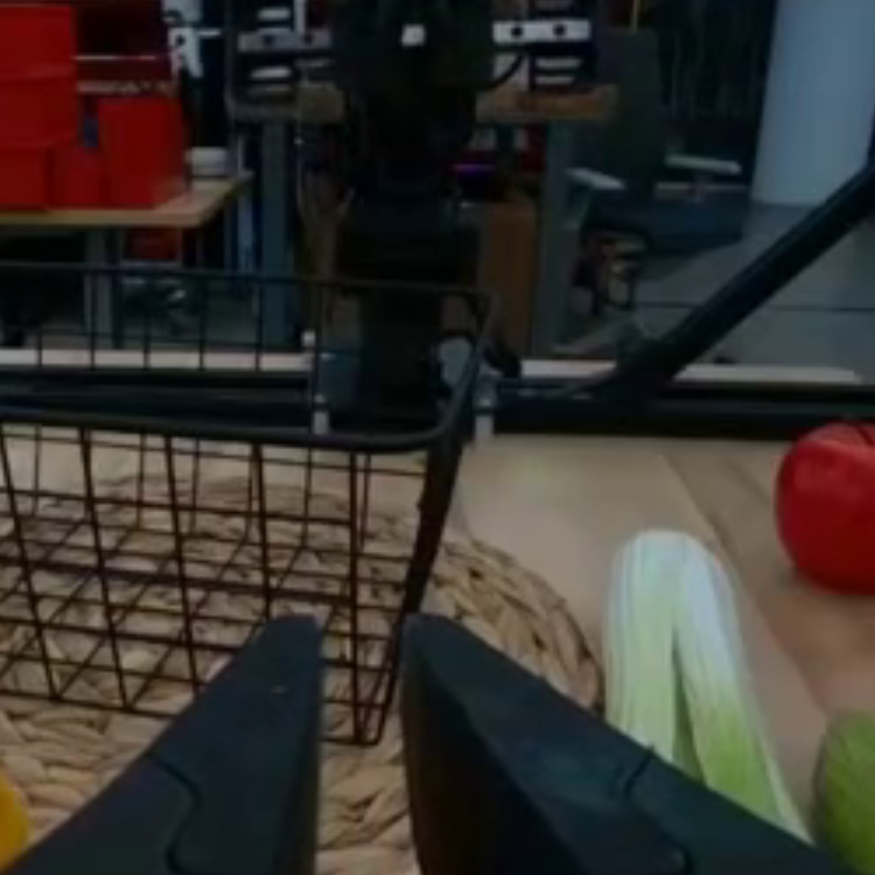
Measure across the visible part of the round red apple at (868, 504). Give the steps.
Actual span ≈ 7.9 cm
Opposite edges: (868, 425), (868, 593)
Span in the image = 593 - 425 = 168 px
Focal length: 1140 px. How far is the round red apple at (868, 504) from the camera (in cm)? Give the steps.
Depth = focal length * actual span / span in the image = 1140 * 7.9 / 168 = 53.6 cm
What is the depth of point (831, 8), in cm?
464.3
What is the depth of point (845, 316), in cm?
392.8
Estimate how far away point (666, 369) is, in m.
0.733
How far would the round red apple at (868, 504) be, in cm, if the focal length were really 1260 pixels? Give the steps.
Depth = focal length * actual span / span in the image = 1260 * 7.9 / 168 = 59.2 cm
